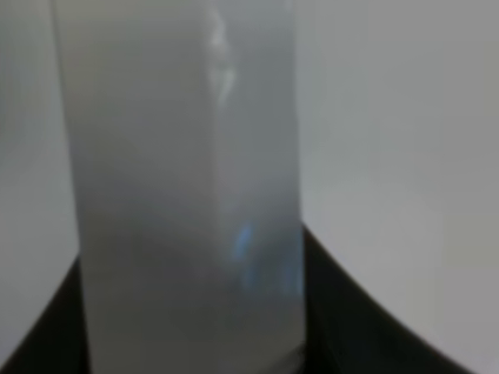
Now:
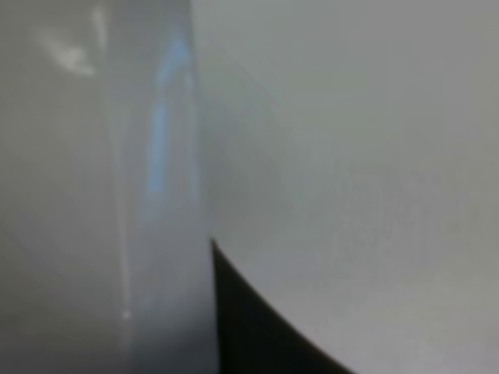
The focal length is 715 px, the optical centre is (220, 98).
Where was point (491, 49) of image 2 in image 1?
out of view
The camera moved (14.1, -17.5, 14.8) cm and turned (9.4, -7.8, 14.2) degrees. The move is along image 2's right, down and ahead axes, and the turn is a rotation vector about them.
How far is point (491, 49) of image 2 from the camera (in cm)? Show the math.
Match in image 1: out of view, so can't triangulate
Estimated depth ≈ 18.4 cm
